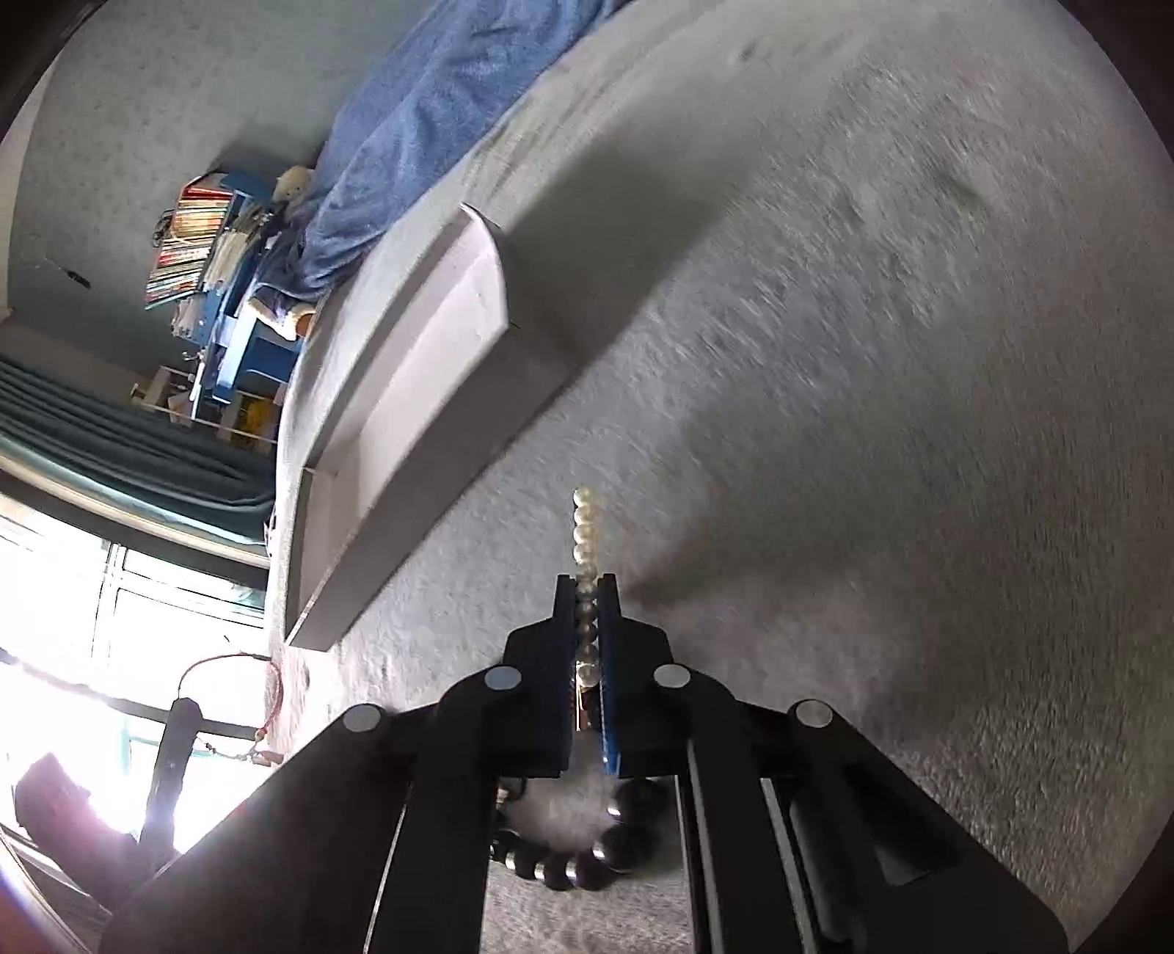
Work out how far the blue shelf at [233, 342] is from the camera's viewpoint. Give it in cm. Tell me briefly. Maybe 122.2cm.
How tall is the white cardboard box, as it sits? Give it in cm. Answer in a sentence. I'd say 3.8cm.
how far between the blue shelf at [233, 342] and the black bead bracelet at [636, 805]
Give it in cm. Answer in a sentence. The distance is about 180.3cm.
